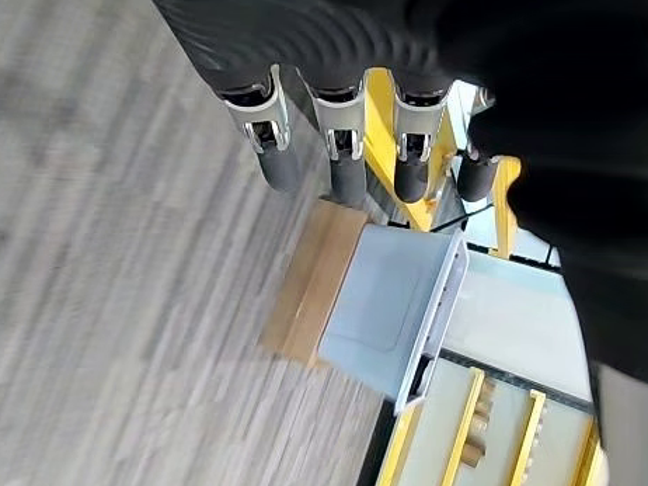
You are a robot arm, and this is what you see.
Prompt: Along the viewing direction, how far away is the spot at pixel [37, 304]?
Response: 0.641 m

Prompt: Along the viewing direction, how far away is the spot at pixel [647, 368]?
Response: 0.057 m

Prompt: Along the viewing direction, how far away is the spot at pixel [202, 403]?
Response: 0.999 m

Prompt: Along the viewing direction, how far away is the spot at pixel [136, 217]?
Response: 0.741 m

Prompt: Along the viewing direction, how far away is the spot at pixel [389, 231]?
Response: 1.110 m

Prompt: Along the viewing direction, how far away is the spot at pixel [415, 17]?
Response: 0.068 m

